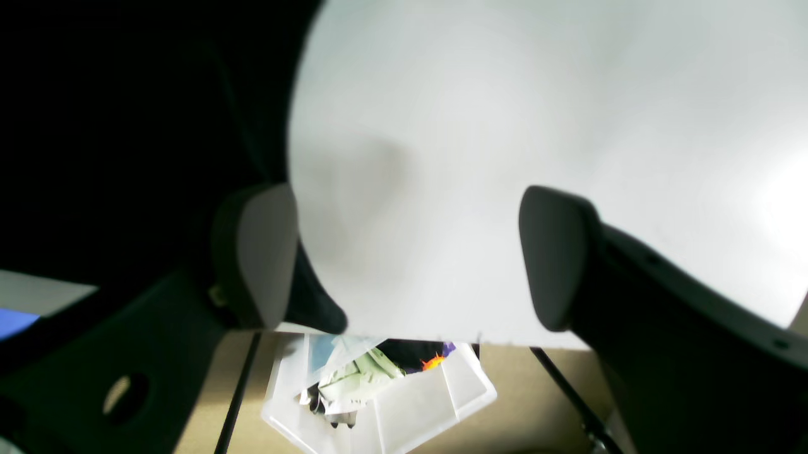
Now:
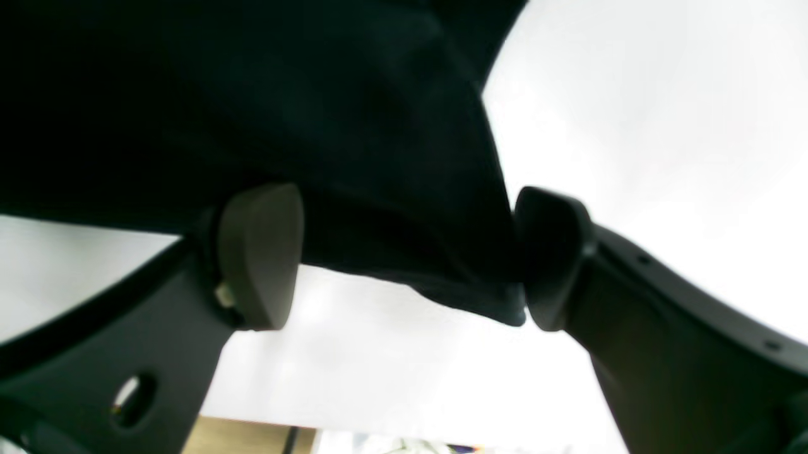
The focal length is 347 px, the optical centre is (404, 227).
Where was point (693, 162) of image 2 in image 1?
[610, 60]
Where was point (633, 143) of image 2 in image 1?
[554, 35]
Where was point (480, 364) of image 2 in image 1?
[406, 262]
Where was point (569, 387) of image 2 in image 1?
[488, 281]
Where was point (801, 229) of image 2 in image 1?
[701, 132]
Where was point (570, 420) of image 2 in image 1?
[489, 311]
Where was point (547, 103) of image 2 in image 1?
out of view
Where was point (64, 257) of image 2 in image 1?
out of view
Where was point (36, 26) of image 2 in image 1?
out of view
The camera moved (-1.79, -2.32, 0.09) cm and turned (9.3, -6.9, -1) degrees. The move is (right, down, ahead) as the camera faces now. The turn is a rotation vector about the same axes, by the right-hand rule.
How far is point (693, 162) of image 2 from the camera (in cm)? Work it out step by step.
In image 1: (610, 60)
Lens distortion: small
Without the rotation = (610, 60) rotated by (-9.3, 6.9, 1) degrees = (658, 118)
Parallax in y = 118 - 162 = -44 px
Pixels from centre = 118 - 227 = -109 px
Depth = (focal length · move down - pixels from centre · move ahead) / parallax = (347 · (-2.32) - (-109) · 0.09) / (-44) = (-805.04 - (-9.81)) / (-44) = -795.23 / (-44) = 18.1 cm
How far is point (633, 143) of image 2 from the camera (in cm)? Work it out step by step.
In image 1: (554, 35)
Lens distortion: small
Without the rotation = (554, 35) rotated by (-9.3, 6.9, 1) degrees = (596, 97)
Parallax in y = 97 - 143 = -46 px
Pixels from centre = 97 - 227 = -130 px
Depth = (focal length · move down - pixels from centre · move ahead) / parallax = (347 · (-2.32) - (-130) · 0.09) / (-46) = (-805.04 - (-11.7)) / (-46) = -793.34 / (-46) = 17.2 cm
